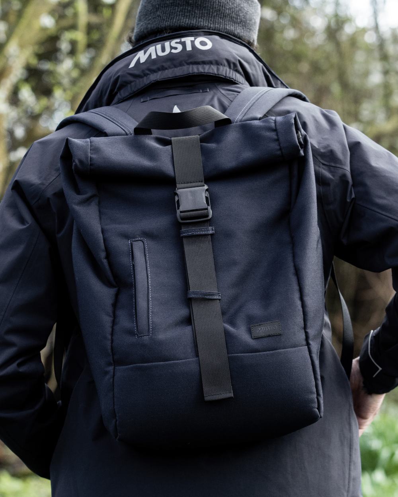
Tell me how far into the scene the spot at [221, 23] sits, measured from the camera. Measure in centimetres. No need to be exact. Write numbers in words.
one hundred thirty-two centimetres

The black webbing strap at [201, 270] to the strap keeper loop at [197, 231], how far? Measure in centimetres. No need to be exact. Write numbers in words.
five centimetres

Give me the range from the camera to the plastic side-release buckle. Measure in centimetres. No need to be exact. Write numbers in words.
one hundred thirteen centimetres

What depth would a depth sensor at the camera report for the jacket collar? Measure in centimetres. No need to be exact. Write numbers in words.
one hundred twenty-seven centimetres

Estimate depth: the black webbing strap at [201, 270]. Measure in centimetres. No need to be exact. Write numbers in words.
one hundred twelve centimetres

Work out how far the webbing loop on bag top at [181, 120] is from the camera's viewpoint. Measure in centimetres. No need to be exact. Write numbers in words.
one hundred seventeen centimetres

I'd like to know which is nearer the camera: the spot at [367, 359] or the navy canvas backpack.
the navy canvas backpack

